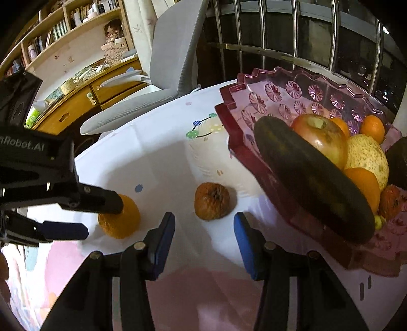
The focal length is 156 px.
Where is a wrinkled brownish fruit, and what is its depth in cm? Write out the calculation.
Pixel: (212, 201)
Opposite edges: (213, 220), (216, 183)
Apparent span = sqrt((216 - 213)^2 + (220 - 183)^2) = 37 px
Physical span ≈ 2.9 cm
Depth = focal length * physical span / apparent span = 156 * 2.9 / 37 = 12.2 cm
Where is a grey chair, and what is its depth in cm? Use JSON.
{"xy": [173, 58], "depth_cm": 38.5}
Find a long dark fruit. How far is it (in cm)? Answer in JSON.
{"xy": [313, 183], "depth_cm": 5.9}
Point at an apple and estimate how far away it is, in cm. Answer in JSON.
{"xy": [320, 137], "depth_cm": 9.0}
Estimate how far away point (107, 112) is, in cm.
26.2
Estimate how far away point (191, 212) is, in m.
0.140
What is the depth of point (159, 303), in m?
0.092
